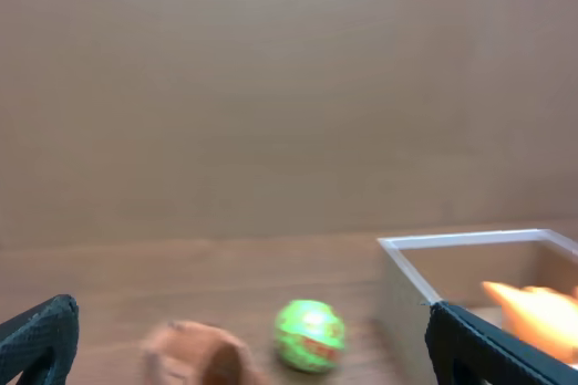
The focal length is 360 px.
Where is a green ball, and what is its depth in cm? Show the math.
Position in the image: (309, 323)
Edge pixels: (276, 336), (343, 336)
Apparent size = 343 - 276 = 67 px
Real size ≈ 6.4 cm
Depth = focal length × real size / apparent size = 360 × 6.4 / 67 = 34.4 cm
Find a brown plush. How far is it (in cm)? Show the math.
Position in the image: (195, 355)
Edge pixels: (143, 352), (248, 352)
Apparent size = 248 - 143 = 105 px
Real size ≈ 7.6 cm
Depth = focal length × real size / apparent size = 360 × 7.6 / 105 = 26.1 cm
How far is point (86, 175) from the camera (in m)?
0.596
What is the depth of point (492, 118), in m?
0.604
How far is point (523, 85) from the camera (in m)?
0.589
